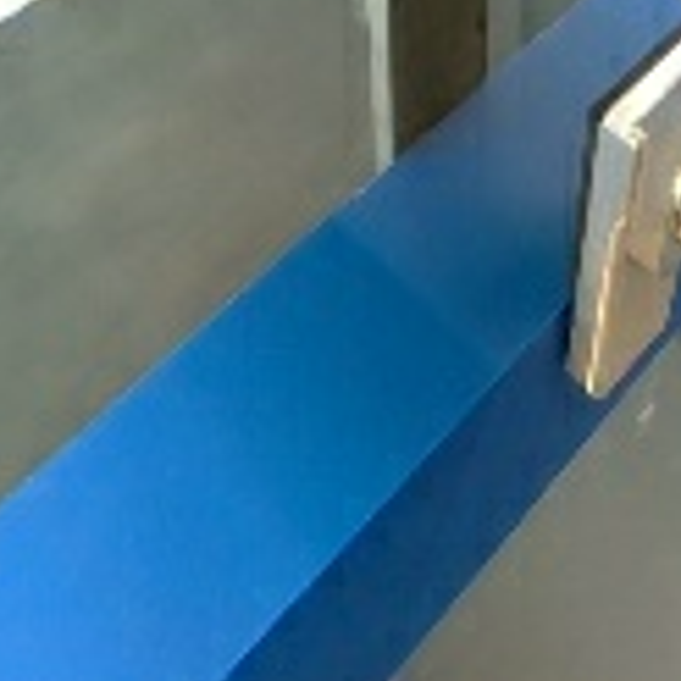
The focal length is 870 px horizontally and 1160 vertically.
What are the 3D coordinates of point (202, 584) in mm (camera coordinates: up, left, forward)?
(-25, 19, 120)

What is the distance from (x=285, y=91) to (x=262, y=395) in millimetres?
386

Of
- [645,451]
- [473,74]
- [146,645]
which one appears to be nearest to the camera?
[146,645]

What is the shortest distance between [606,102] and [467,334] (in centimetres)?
3.5

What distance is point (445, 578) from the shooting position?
0.487 ft

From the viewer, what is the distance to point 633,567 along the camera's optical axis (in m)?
0.428

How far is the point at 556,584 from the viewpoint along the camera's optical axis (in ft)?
1.410

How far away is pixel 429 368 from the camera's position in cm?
13.6

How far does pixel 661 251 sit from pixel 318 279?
0.184ft

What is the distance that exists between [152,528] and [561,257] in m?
0.073

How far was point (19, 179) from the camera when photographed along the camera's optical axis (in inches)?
17.43

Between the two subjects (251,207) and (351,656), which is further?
(251,207)

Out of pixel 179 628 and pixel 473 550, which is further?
pixel 473 550

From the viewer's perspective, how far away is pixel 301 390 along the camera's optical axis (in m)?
0.136

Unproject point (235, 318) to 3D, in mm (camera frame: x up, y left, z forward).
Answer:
(3, 17, 145)

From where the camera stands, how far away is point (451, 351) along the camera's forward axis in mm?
137

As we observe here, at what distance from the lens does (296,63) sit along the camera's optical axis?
1.671 feet

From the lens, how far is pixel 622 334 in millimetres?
136

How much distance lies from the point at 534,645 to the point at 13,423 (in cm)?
26.3

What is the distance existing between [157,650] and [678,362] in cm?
44.0

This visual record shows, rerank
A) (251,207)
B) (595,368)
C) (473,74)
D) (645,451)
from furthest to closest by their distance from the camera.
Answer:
(251,207) → (645,451) → (473,74) → (595,368)

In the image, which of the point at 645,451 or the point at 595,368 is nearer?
the point at 595,368

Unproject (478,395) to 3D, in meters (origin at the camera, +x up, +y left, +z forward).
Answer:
(-0.006, -0.021, 0.132)
